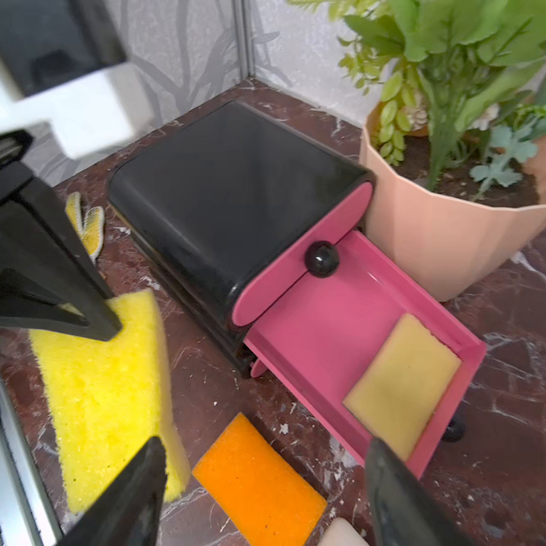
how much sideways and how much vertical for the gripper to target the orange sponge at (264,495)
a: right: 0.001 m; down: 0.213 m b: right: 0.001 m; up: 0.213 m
a
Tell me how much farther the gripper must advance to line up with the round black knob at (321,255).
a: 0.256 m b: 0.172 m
b
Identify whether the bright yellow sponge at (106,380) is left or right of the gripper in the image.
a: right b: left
b
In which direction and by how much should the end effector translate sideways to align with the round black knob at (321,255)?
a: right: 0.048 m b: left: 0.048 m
a
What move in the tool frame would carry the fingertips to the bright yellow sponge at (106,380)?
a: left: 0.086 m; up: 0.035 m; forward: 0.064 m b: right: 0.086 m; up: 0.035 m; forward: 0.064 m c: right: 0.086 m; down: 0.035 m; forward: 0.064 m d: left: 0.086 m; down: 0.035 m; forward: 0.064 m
d
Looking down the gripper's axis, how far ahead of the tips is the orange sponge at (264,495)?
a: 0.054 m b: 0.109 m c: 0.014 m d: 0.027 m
b
